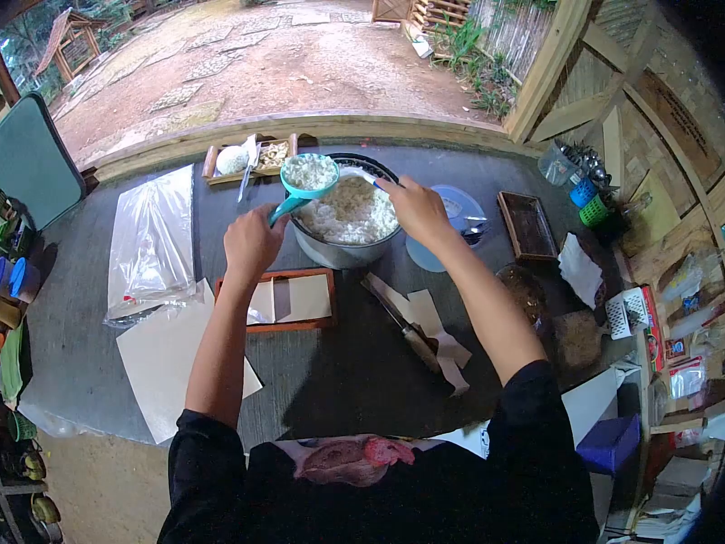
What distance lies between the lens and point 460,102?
2.70 metres

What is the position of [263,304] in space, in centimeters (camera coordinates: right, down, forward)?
(-19.6, 6.3, 52.8)

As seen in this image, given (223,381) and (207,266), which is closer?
(223,381)

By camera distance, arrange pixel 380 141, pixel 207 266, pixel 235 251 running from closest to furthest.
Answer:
pixel 235 251
pixel 207 266
pixel 380 141

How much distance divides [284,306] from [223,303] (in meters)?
0.21

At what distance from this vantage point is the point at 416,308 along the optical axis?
57.1 centimetres

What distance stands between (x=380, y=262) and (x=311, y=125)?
45.4cm

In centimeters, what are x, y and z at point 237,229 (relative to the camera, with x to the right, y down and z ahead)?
(-17.7, -6.2, 36.8)

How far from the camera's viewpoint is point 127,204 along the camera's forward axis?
0.58 metres

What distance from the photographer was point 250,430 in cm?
43.3

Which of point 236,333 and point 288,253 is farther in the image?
point 288,253

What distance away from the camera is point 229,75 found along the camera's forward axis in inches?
106.78

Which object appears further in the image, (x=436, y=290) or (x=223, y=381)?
(x=436, y=290)

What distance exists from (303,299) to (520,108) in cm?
91.7

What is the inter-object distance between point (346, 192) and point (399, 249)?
173 millimetres

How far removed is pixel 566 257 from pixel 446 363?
20.82 inches

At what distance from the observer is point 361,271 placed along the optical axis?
1.941ft

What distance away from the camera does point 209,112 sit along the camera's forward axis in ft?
7.45

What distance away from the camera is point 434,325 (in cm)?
56.1

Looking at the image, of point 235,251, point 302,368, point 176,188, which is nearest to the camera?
point 235,251

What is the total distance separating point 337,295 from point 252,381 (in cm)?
24.0

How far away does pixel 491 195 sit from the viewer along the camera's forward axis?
754 millimetres

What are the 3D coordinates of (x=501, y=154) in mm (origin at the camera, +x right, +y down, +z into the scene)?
(495, -413, 832)
